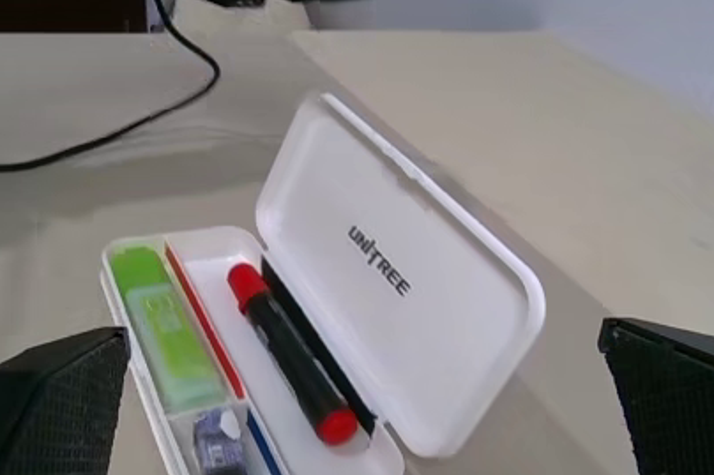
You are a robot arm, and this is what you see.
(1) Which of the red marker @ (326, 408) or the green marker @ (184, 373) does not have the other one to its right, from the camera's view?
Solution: The red marker
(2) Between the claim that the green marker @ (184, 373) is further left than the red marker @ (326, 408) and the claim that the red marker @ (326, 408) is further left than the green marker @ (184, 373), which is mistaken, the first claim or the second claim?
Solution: The second claim
